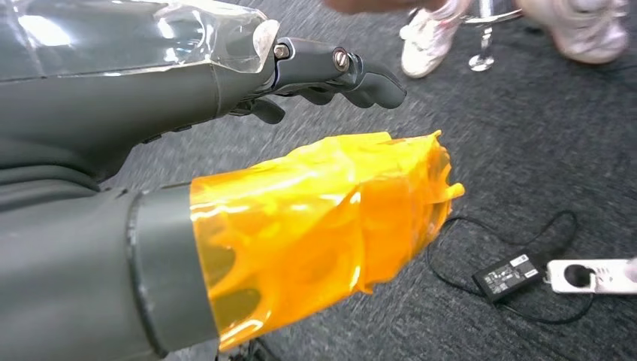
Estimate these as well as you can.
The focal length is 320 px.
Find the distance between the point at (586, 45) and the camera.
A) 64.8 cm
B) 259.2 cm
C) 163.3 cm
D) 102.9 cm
A

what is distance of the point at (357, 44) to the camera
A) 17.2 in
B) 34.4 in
B

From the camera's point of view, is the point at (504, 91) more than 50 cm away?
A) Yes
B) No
A

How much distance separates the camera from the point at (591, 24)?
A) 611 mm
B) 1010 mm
A

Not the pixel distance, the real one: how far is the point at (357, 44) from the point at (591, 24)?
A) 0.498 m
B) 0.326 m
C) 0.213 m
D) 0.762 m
A

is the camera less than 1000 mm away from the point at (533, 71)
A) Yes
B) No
A

